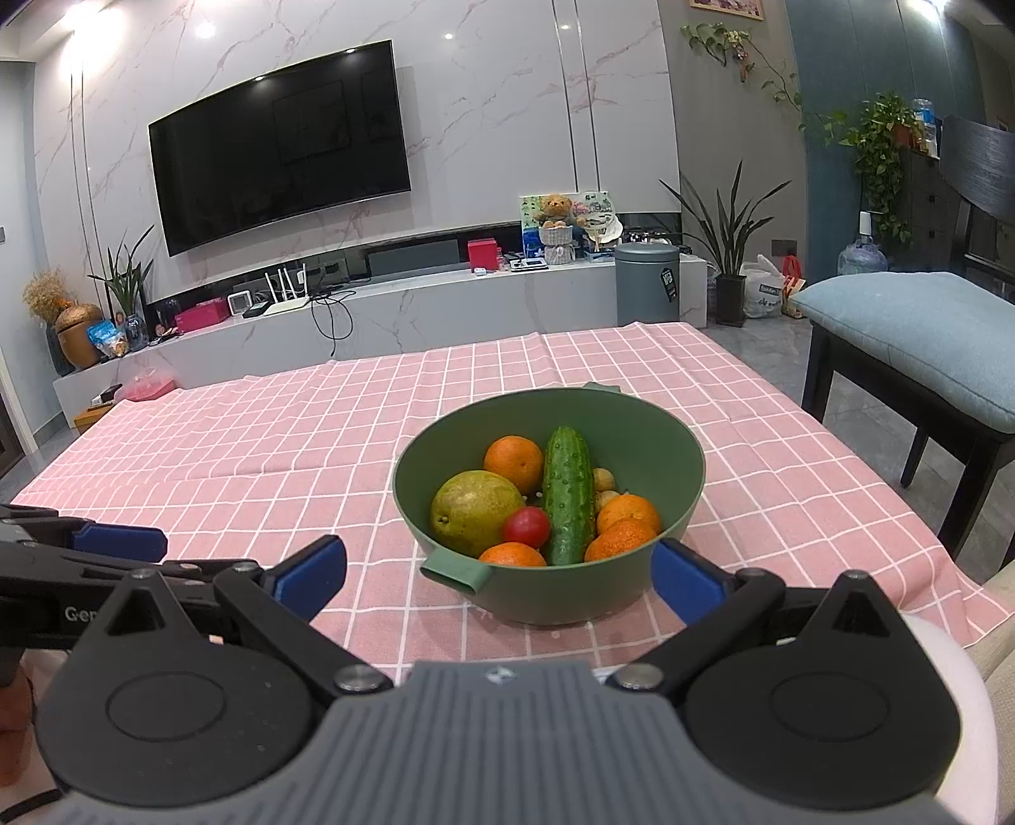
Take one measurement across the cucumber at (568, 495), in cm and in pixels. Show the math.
Physical size ≈ 3.3 cm
Edges: (544, 496), (594, 495)
Size in pixels = √((594 - 544)² + (496 - 495)²) = 50 px
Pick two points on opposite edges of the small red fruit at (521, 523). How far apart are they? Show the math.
Physical size ≈ 2.7 cm
Edges: (505, 520), (550, 530)
Size in pixels = √((550 - 505)² + (530 - 520)²) = 46 px
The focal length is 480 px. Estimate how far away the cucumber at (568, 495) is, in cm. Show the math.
Distance = focal length · physical size / size in pixels = 480 · 3.3 / 50 = 31.7 cm
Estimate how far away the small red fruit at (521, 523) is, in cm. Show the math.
Distance = focal length · physical size / size in pixels = 480 · 2.7 / 46 = 28.2 cm
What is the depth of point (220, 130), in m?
1.47
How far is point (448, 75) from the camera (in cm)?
156.7
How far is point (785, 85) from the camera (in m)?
1.62
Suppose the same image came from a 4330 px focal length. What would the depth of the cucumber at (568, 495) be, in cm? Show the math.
Distance = focal length · physical size / size in pixels = 4330 · 3.3 / 50 = 285.8 cm
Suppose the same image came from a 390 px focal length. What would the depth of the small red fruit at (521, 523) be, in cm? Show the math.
Distance = focal length · physical size / size in pixels = 390 · 2.7 / 46 = 22.9 cm
